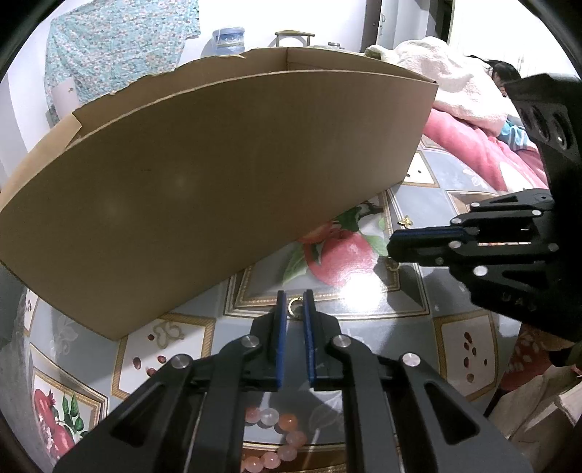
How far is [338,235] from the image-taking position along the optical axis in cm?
16.4

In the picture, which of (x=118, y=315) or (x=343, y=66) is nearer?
(x=118, y=315)

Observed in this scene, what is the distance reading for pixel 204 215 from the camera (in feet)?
0.294

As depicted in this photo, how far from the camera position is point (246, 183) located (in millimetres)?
91

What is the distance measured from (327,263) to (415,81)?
141 mm

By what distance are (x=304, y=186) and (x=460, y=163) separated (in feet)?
0.866

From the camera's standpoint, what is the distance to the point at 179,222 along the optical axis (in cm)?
8.3

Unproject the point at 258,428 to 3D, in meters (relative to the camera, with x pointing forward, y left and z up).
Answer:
(0.086, 0.017, -0.095)

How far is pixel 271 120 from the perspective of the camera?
74 millimetres

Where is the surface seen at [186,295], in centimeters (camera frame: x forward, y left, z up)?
(12.3, 6.4, -3.1)

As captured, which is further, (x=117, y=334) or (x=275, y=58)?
(x=275, y=58)

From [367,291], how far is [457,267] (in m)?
0.061

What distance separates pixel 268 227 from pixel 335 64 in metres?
0.217

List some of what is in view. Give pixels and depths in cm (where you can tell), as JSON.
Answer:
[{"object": "small gold ring", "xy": [294, 306]}, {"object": "patterned tablecloth", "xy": [399, 333], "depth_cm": 11.9}, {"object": "tall open cardboard box", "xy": [218, 175], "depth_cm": 7.9}, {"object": "pink blanket", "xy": [483, 146]}, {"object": "pink bead bracelet", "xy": [280, 444]}, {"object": "water jug", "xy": [227, 38]}]

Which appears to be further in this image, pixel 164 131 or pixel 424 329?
pixel 424 329

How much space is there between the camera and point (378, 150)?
136 mm

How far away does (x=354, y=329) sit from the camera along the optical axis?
122 millimetres

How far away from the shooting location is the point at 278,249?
0.500ft
